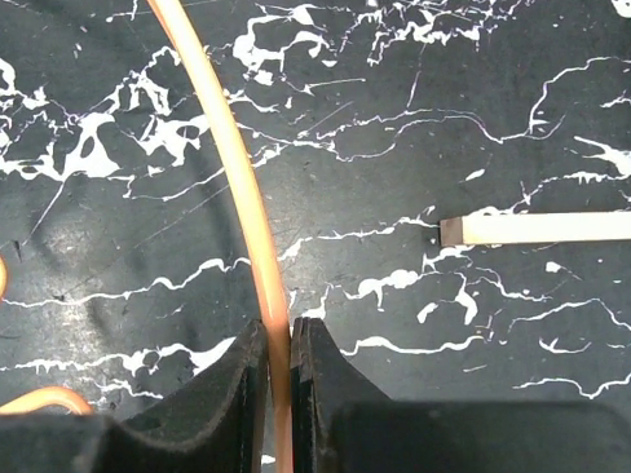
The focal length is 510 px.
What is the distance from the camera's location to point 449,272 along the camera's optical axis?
0.784ft

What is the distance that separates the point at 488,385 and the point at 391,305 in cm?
6.2

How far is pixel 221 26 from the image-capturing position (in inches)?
9.05

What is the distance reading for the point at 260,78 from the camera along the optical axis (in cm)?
23.1

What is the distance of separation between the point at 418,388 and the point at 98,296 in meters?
0.149

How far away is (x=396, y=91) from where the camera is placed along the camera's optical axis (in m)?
0.240

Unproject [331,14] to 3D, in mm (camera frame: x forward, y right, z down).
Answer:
(238, 7, -101)

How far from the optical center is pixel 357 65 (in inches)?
9.38

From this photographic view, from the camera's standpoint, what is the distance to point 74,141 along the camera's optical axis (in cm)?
21.7

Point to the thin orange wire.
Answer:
[228,150]

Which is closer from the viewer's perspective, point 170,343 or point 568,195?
point 170,343

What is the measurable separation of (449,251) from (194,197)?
11.9cm

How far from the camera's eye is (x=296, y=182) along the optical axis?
0.231 metres

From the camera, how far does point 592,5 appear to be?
259 mm

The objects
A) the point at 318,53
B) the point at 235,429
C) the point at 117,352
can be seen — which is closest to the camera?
the point at 235,429

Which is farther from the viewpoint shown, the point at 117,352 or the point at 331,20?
the point at 331,20

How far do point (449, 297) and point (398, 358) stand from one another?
0.037 m

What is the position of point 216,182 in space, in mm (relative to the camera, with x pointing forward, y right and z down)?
(225, -43, -23)
